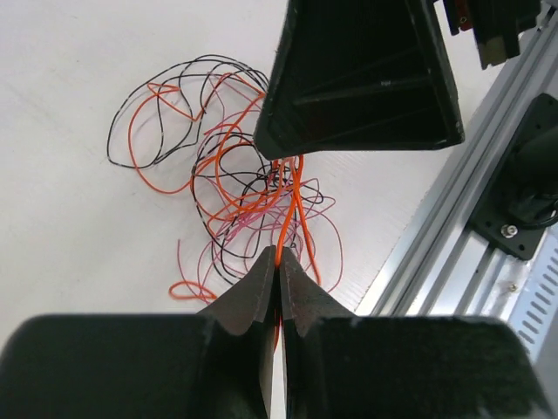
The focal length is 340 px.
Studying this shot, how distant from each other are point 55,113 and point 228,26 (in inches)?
7.72

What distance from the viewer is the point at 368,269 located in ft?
1.03

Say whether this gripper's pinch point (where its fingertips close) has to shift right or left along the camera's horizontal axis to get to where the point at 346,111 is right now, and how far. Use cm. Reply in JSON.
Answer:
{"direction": "right", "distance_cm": 2.5}

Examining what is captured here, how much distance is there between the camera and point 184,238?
30.5cm

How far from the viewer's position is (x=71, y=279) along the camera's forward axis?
287mm

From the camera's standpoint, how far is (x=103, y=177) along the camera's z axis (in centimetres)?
31.3

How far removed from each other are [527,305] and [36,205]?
46.2cm

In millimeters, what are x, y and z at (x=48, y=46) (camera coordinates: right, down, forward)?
(-219, -167, 342)

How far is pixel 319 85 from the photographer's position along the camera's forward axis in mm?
102

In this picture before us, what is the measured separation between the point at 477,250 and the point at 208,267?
0.26 metres

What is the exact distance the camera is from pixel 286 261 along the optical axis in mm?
123

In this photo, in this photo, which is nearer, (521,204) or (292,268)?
(292,268)

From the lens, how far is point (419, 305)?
312 millimetres

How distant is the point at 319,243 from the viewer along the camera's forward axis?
1.038 feet

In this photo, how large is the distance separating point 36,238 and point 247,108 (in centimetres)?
22.3

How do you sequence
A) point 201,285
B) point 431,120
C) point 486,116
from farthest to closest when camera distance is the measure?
point 486,116 > point 201,285 > point 431,120

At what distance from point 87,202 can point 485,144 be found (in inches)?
16.13

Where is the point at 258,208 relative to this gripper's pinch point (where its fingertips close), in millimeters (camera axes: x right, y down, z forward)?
(-10, -23, 166)

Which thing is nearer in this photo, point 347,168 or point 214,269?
point 214,269

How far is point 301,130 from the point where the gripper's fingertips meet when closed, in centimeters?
5.7

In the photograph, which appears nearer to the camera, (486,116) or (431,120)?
(431,120)

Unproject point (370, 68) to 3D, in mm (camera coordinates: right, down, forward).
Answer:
(27, -40, 92)

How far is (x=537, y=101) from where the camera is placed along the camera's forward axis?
0.38m

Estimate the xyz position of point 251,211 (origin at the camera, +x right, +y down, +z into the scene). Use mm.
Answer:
(-17, -3, 314)

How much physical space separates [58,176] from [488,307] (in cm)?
41.5

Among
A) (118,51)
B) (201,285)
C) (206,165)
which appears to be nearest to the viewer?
(201,285)

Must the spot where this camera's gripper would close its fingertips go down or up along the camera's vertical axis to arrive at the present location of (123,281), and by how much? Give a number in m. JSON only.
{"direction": "down", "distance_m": 0.039}
